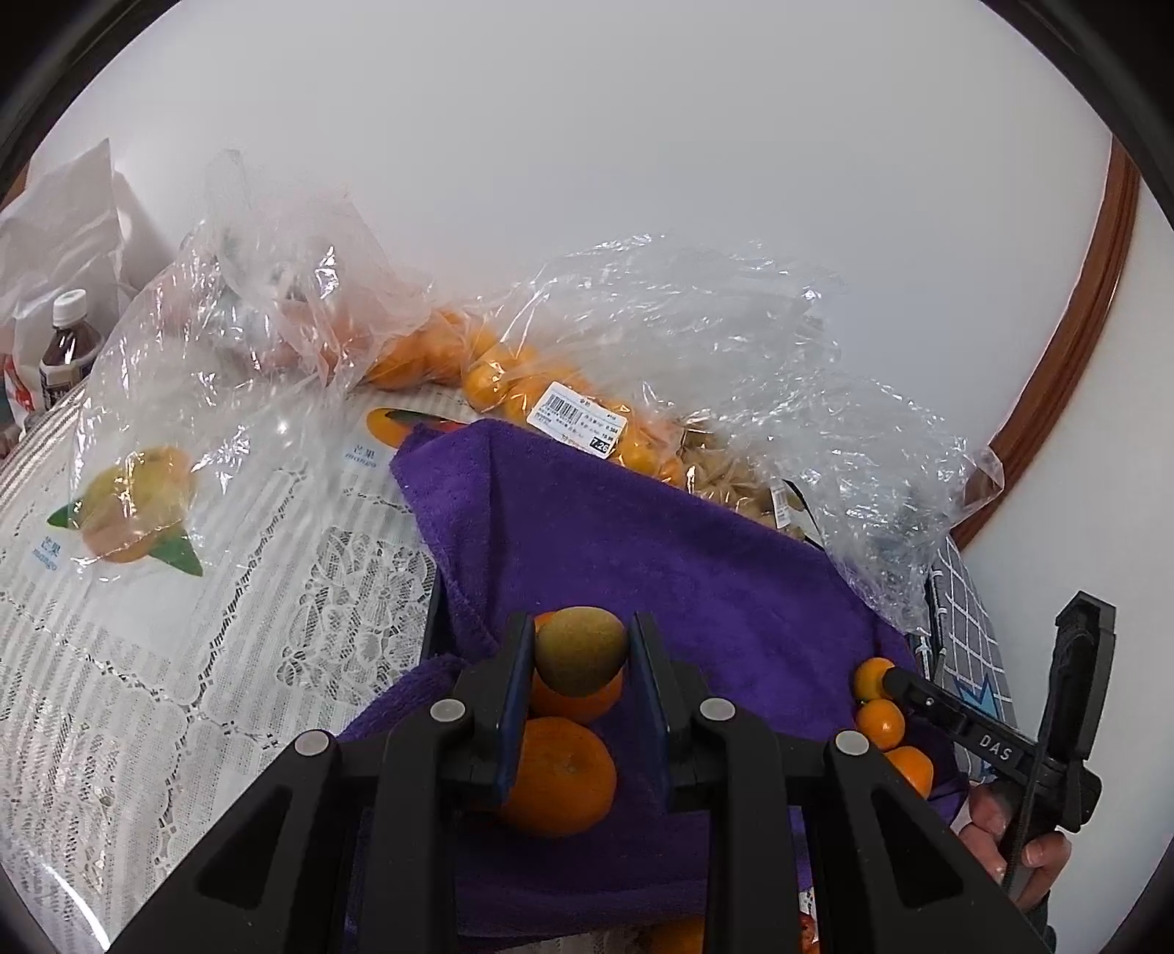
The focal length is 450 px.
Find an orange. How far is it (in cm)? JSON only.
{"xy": [564, 789], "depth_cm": 11.0}
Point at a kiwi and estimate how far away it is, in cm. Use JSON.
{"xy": [580, 647], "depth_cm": 10.9}
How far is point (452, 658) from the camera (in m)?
0.126
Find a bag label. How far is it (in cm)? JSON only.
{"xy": [564, 415], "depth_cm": 29.3}
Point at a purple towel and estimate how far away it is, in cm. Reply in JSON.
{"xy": [532, 525], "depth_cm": 22.2}
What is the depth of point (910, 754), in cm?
17.8
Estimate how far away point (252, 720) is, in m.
0.103
